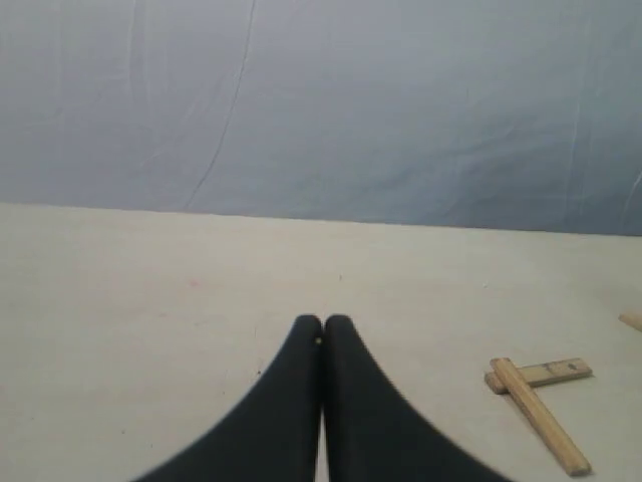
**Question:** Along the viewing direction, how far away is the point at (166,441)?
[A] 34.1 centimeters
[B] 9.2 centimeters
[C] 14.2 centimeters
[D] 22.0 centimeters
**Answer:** [A] 34.1 centimeters

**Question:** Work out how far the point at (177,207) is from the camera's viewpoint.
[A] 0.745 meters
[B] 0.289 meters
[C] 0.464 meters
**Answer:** [A] 0.745 meters

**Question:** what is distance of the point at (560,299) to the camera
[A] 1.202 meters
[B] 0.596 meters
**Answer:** [B] 0.596 meters

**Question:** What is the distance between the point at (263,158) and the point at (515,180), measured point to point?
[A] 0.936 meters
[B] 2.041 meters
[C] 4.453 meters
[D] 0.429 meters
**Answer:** [D] 0.429 meters

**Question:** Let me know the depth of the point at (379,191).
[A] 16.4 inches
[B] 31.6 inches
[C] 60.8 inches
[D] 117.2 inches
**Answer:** [B] 31.6 inches

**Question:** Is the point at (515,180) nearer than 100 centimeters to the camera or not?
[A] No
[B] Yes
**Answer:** [B] Yes

